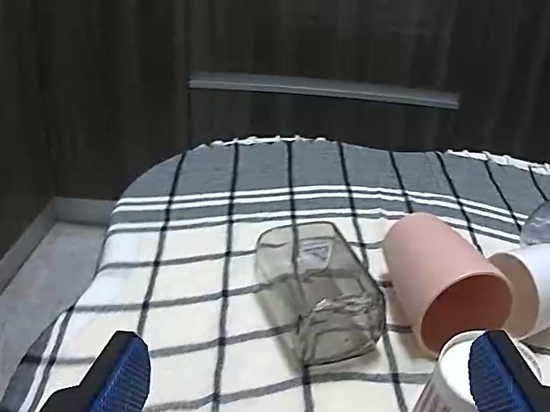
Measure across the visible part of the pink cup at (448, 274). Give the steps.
True span ≈ 6.6 cm
Edges: (398, 300), (483, 257)
Span in the image = √((483 - 398)² + (300 - 257)²) = 95 px
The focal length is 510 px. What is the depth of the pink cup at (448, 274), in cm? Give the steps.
Depth = focal length × true span / span in the image = 510 × 6.6 / 95 = 35.4 cm
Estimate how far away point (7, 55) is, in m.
0.922
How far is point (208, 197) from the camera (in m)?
0.516
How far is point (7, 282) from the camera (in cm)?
102.5
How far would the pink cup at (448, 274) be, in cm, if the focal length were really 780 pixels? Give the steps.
Depth = focal length × true span / span in the image = 780 × 6.6 / 95 = 54.2 cm
